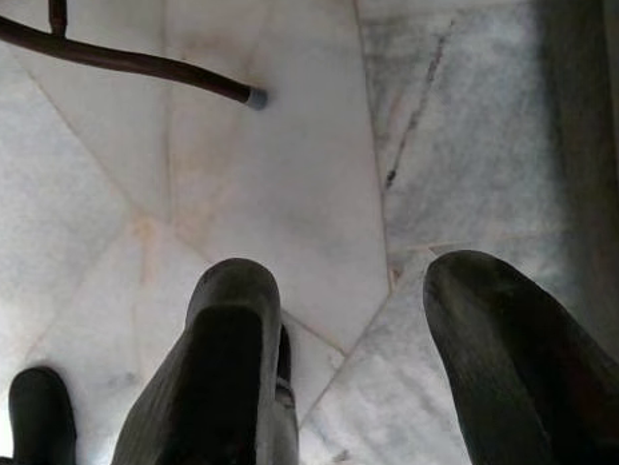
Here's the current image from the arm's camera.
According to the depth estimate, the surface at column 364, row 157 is 65.6 centimeters from the camera.
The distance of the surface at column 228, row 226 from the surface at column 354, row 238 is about 14.9 centimeters.
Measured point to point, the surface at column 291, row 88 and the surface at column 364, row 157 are 12.1 centimeters apart.
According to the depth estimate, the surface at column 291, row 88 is 65.9 centimeters from the camera.
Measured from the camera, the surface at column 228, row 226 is 64.0 centimeters away.
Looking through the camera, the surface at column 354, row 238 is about 64.5 centimeters away.
